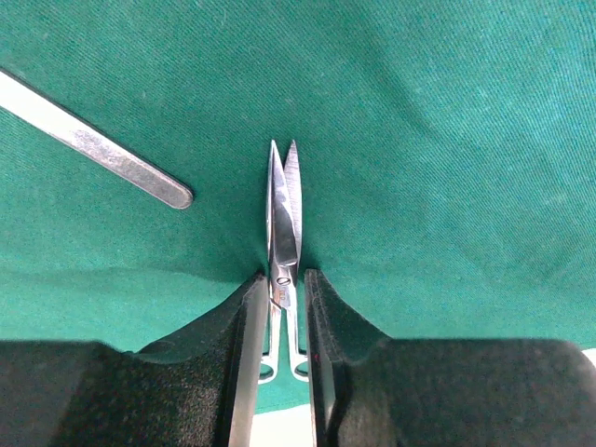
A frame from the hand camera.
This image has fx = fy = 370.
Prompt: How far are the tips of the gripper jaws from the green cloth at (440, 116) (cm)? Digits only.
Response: 8.3

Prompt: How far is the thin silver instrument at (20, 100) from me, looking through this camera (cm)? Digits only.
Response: 8.7

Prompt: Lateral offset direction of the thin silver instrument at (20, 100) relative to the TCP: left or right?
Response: left

